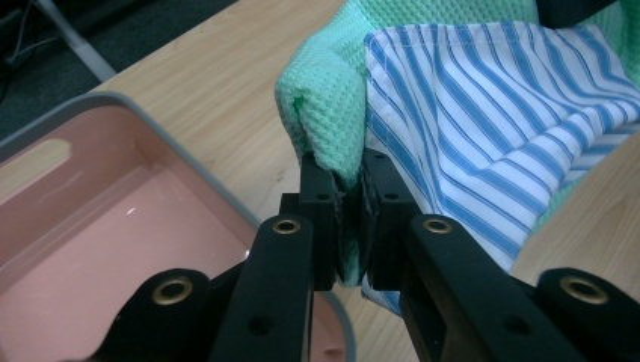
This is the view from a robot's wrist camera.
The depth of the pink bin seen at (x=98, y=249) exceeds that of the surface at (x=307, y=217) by 192 mm.
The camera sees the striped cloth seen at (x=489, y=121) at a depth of 119 mm.
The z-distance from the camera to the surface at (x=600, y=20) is 142 mm.
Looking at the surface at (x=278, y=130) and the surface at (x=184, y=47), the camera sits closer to the surface at (x=278, y=130).
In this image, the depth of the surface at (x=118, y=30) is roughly 1461 mm.
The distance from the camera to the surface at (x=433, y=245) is 66 mm.
